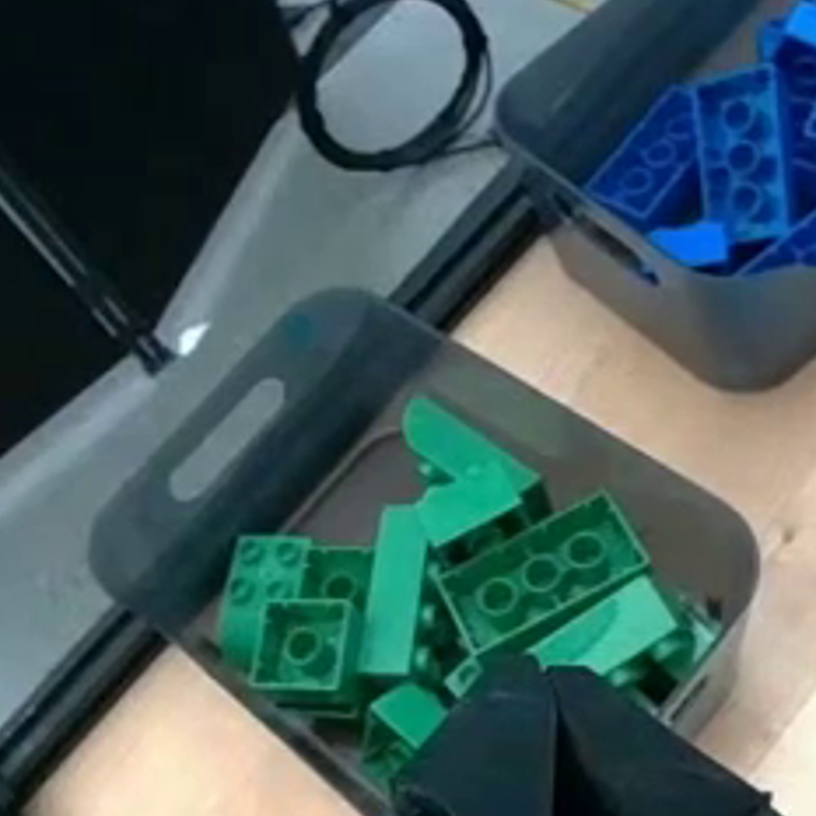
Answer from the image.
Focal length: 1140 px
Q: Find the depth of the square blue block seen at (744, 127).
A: 43.8 cm
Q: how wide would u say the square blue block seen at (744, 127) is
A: 3.3 cm
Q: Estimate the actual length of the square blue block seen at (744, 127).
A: 6.5 cm
